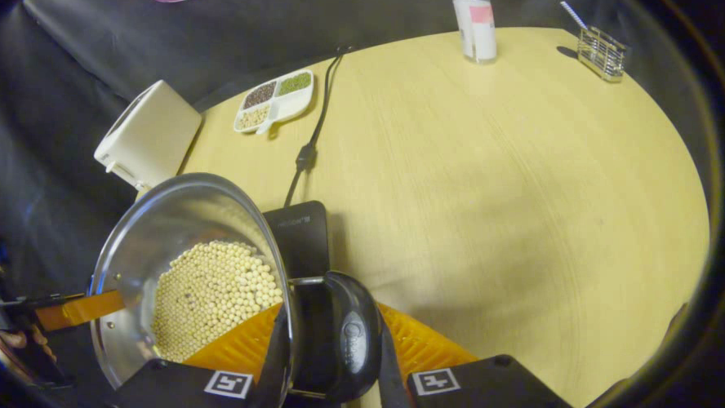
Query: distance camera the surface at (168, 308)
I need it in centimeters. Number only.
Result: 20.5
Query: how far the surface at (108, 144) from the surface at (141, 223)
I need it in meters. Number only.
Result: 0.229
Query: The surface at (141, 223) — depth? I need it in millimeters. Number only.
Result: 208
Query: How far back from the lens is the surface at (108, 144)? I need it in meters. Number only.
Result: 0.267
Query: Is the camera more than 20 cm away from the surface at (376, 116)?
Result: Yep
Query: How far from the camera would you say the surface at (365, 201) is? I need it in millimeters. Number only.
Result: 297
